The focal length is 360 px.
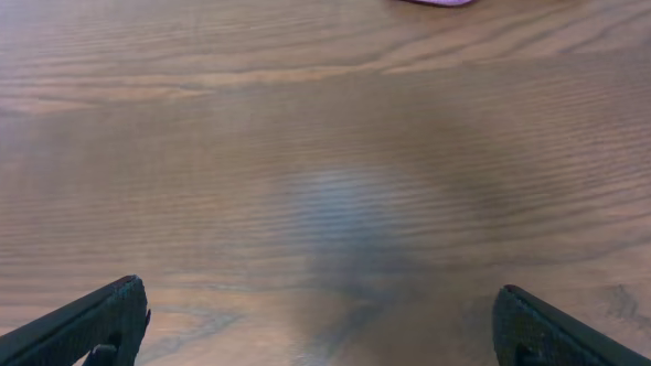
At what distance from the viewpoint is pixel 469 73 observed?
0.939 ft

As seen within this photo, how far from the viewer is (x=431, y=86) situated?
0.925ft

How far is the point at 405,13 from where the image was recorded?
328 mm

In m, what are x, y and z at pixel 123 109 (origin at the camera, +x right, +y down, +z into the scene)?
(-0.171, -0.062, 0.296)

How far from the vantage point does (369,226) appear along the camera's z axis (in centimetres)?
22.9

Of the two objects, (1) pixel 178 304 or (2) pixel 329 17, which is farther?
(2) pixel 329 17

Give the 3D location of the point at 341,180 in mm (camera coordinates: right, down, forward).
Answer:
(11, -2, 247)

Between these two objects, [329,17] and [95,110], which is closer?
[95,110]

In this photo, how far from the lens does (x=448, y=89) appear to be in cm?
27.9

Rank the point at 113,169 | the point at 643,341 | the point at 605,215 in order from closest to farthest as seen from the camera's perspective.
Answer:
the point at 643,341
the point at 605,215
the point at 113,169

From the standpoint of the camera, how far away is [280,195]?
0.245m

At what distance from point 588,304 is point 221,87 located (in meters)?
0.293

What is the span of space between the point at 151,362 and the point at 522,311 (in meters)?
0.197

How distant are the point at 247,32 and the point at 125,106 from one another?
0.422 ft

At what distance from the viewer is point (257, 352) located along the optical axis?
197 mm

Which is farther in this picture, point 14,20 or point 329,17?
point 14,20

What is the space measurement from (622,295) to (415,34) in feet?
0.784

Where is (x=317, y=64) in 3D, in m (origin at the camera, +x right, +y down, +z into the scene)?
(-0.007, -0.101, 0.304)

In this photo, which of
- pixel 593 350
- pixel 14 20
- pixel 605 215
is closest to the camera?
pixel 593 350

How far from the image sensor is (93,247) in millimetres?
236

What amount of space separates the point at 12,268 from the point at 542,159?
36.2cm

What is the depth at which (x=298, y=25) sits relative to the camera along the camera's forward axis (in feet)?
1.090

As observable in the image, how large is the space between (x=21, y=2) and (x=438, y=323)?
52.8cm
